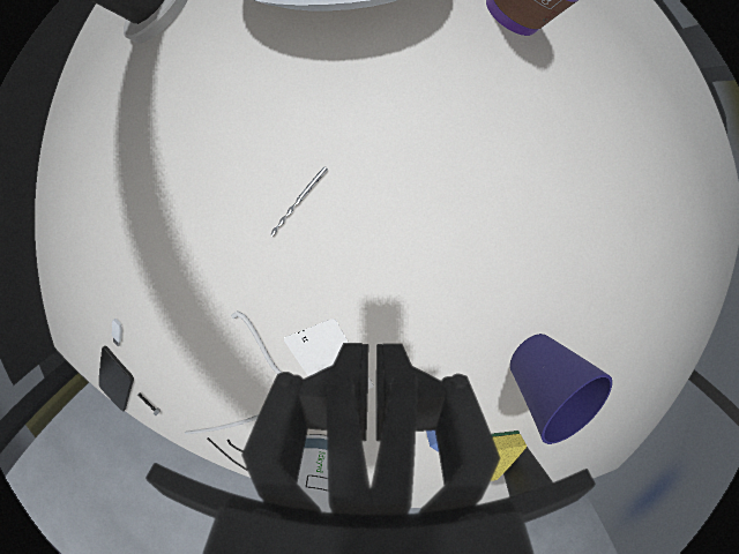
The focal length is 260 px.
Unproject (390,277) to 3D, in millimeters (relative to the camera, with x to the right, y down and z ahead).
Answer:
(17, 0, 207)

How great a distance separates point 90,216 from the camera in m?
0.17

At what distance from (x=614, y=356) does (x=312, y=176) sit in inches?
18.31

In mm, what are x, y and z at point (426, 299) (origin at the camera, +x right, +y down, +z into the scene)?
(48, 19, 213)

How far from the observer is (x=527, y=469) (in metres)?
0.25

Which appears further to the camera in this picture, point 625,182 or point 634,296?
point 634,296

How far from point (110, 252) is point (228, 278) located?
0.18 m

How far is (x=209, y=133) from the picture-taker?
0.538 feet

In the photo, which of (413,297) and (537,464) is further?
(537,464)

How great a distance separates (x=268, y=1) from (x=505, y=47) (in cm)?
19.6

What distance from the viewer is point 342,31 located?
0.14m

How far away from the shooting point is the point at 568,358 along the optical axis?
17.3 centimetres

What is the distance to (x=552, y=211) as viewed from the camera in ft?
0.62

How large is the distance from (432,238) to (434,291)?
0.04 metres

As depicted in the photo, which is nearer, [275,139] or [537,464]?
[275,139]

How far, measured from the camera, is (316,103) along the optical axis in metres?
0.16

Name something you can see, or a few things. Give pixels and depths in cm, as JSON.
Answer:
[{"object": "card", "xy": [318, 346], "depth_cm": 22.5}, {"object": "phone", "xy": [114, 379], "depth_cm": 24.1}, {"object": "plug", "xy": [117, 331], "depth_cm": 21.4}, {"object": "cup", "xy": [555, 383], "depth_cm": 16.0}]

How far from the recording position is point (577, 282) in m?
0.21
